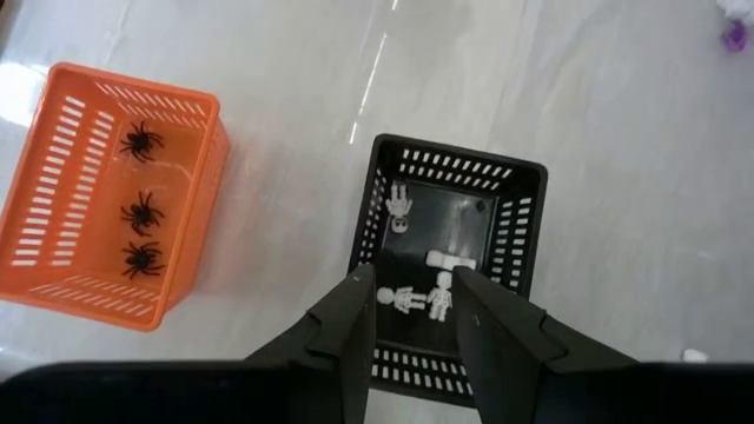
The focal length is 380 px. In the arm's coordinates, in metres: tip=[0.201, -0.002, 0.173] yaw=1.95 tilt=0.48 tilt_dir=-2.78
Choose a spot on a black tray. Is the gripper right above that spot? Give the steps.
Black tray: pixel (521, 189)
Where the gripper would land: (392, 273)
Offset right in the picture ≈ 0.086 m
Offset up in the picture ≈ 0.056 m
Picture right, in the arm's axes = (cos(yaw), sin(yaw)) = (cos(1.95), sin(1.95)) = (-0.370, 0.929)
Picture up, in the arm's axes = (-sin(yaw), cos(yaw)) = (-0.929, -0.370)
Move = offset right * picture right + offset up * picture up = 0.086 * (-0.370, 0.929) + 0.056 * (-0.929, -0.370) = (-0.084, 0.059) m
Target = tip + move = (0.201, -0.002) + (-0.084, 0.059) = (0.117, 0.057) m
Length of the move = sqrt((-0.084)^2 + 0.059^2) = 0.103 m
Lined up (within 0.02 m)? 0.103 >= 0.02, so no
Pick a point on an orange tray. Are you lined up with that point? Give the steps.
Orange tray: pixel (71, 283)
Where the gripper would land: (392, 273)
Offset right in the picture ≈ -0.222 m
Offset up in the picture ≈ -0.007 m
Picture right, in the arm's axes = (cos(yaw), sin(yaw)) = (cos(1.95), sin(1.95)) = (-0.370, 0.929)
Picture up, in the arm's axes = (-sin(yaw), cos(yaw)) = (-0.929, -0.370)
Move = offset right * picture right + offset up * picture up = -0.222 * (-0.370, 0.929) + (-0.007) * (-0.929, -0.370) = (0.089, -0.204) m
Target = tip + move = (0.201, -0.002) + (0.089, -0.204) = (0.290, -0.206) m
Length of the move = sqrt(0.089^2 + (-0.204)^2) = 0.223 m
Lined up (within 0.02 m)? 0.223 >= 0.02, so no
